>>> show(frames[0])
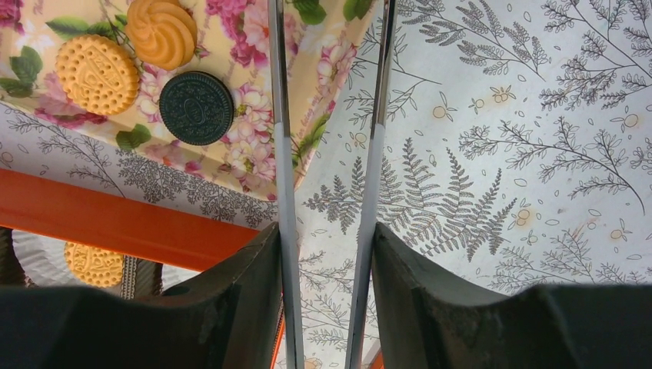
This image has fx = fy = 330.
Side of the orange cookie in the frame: left.
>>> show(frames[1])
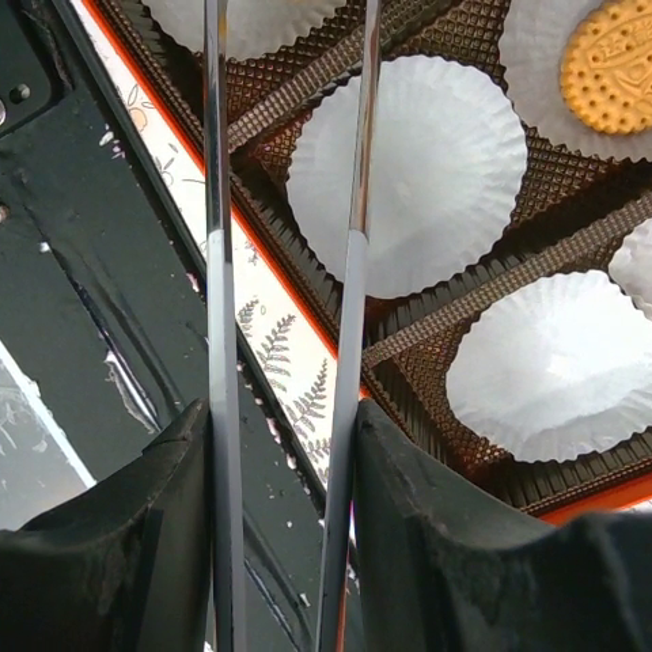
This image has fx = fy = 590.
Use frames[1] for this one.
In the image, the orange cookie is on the right.
